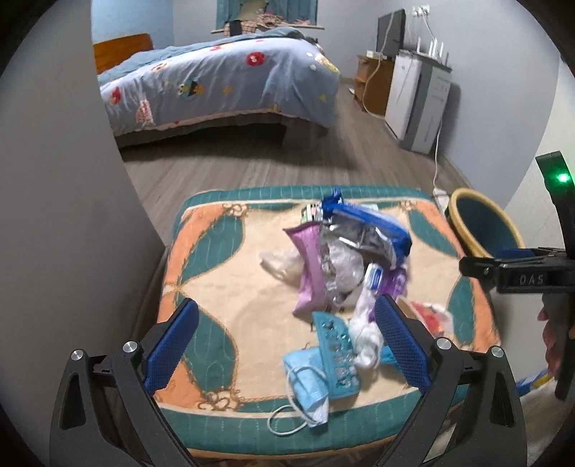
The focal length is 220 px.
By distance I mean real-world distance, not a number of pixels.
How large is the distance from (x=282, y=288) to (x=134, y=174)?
105.4cm

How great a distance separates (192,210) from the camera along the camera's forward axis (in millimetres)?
373

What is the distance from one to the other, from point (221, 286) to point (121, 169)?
0.975ft

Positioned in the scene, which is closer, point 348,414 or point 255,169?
point 348,414

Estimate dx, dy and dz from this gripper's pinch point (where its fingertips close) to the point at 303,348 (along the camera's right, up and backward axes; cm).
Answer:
(1.8, -9.7, -10.9)

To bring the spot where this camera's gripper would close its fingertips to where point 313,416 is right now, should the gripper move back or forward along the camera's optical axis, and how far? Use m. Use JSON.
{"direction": "forward", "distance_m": 0.030}

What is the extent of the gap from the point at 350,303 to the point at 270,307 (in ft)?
0.341

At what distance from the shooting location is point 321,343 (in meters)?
0.200

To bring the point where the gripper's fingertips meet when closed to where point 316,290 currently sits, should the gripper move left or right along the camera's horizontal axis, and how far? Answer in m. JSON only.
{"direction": "right", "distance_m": 0.033}

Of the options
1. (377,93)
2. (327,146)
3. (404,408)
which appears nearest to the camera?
(404,408)

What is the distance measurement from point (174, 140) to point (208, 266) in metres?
1.149

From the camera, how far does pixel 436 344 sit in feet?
0.200

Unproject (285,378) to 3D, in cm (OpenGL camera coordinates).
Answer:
(-0.4, -15.9, -21.3)

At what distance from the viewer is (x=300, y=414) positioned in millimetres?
176

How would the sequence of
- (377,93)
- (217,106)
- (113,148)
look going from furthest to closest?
(377,93) > (217,106) > (113,148)

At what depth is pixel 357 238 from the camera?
1.016 ft

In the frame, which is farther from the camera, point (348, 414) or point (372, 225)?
point (372, 225)

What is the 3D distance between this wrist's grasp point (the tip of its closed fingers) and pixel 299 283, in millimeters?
171

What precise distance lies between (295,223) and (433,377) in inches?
12.78

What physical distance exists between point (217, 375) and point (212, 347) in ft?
0.121

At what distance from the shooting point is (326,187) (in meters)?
0.411

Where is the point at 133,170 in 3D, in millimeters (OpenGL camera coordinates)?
(-812, 353, -919)

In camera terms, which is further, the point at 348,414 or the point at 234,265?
the point at 234,265

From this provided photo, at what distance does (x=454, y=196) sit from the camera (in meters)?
0.394

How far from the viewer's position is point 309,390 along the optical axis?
0.177 metres

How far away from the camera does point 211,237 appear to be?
0.339m

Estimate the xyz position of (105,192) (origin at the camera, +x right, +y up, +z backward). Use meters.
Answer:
(-0.320, 0.078, -0.283)
